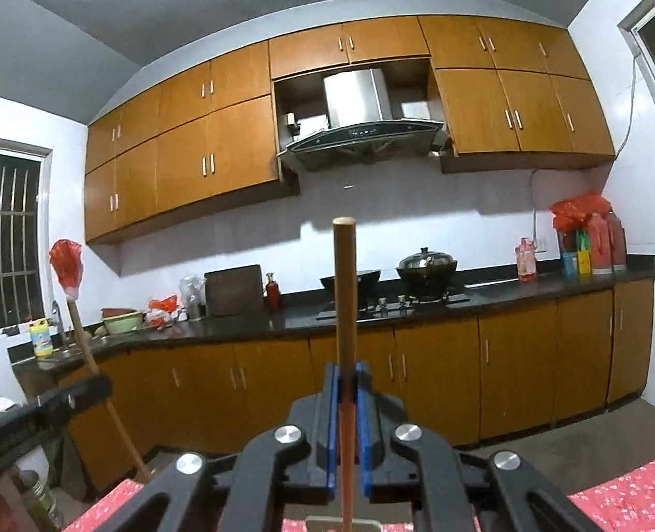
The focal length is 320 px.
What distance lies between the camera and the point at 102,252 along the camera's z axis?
2.078m

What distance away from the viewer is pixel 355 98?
1.585 metres

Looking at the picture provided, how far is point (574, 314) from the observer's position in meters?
1.166

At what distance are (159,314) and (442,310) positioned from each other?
5.941 feet

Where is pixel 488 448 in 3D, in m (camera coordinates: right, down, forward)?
(0.791, 0.892, 1.247)

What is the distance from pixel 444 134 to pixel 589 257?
111.0cm

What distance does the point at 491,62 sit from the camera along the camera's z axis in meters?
1.379

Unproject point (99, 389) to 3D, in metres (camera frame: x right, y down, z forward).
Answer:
(-0.146, 0.073, 0.153)

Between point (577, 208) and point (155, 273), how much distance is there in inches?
114.89

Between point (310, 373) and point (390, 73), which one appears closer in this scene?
point (310, 373)

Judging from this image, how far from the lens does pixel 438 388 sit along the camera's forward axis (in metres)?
1.290

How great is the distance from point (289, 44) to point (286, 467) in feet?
6.747

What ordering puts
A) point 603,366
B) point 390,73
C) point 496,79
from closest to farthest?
point 603,366
point 496,79
point 390,73

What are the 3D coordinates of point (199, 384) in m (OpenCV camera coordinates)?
(-0.676, 0.603, 1.490)

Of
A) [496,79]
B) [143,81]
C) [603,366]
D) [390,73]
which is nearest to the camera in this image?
[603,366]

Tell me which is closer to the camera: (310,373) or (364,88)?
(310,373)

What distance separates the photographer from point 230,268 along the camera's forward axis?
2.015m

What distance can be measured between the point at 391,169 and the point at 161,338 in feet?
5.433

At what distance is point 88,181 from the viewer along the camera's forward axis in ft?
6.159

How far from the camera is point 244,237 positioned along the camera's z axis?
80.23 inches

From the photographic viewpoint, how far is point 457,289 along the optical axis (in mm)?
1655

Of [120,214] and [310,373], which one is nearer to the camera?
[310,373]

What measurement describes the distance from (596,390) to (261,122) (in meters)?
2.322
